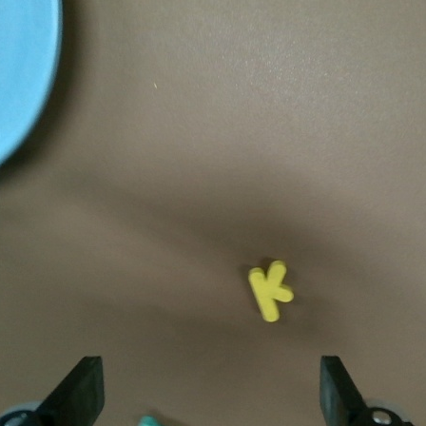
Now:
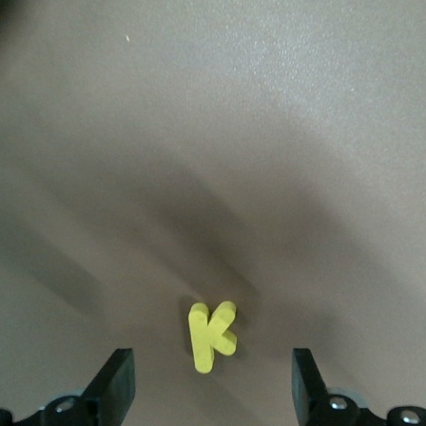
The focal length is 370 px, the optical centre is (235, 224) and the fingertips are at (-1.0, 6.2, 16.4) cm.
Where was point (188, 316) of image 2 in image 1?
[248, 278]
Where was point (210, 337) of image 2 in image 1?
[270, 290]
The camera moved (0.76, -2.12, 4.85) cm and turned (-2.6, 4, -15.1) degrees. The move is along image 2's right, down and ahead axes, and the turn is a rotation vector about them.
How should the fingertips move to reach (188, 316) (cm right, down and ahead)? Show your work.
In image 1: (248, 278)
Lens distortion: small
Corrected for the turn = (248, 278) rotated by (2.6, -4, 15.1) degrees = (210, 259)
Shift in y = 259 − 316 = -57 px
Pixels from centre = 259 − 224 = 35 px
Depth = (focal length × move down − pixels from centre × move ahead) / shift = (370 × (-2.12) − 35 × 4.85) / (-57) = (-784.4 − 169.75) / (-57) = -954.15 / (-57) = 16.7 cm
Right of the camera = (x − centre x) × depth / focal length = (188 − 235) × 16.7 / 370 = -2.1 cm
Down from the camera = (y − centre y) × depth / focal length = (316 − 224) × 16.7 / 370 = 4.2 cm
Offset = (right, down, depth) − fingertips = (-2.1, 4.2, 16.7) − (-1.0, 6.2, 16.4) = (-1.1, -2.0, 0.3) cm
Between the fingers? no
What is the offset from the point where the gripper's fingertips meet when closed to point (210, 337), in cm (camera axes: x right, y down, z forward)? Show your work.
In image 1: (270, 290)
Lens distortion: small
Corrected for the turn = (270, 290) rotated by (2.6, -4, 15.1) degrees = (228, 276)
Shift in y = 276 − 337 = -61 px
Pixels from centre = 276 − 224 = 52 px
Depth = (focal length × move down − pixels from centre × move ahead) / shift = (370 × (-2.12) − 52 × 4.85) / (-61) = (-784.4 − 252.2) / (-61) = -1036.6 / (-61) = 17.0 cm
Right of the camera = (x − centre x) × depth / focal length = (210 − 235) × 17.0 / 370 = -1.1 cm
Down from the camera = (y − centre y) × depth / focal length = (337 − 224) × 17.0 / 370 = 5.2 cm
Offset = (right, down, depth) − fingertips = (-1.1, 5.2, 17.0) − (-1.0, 6.2, 16.4) = (-0.1, -1.0, 0.6) cm
Between the fingers? maybe
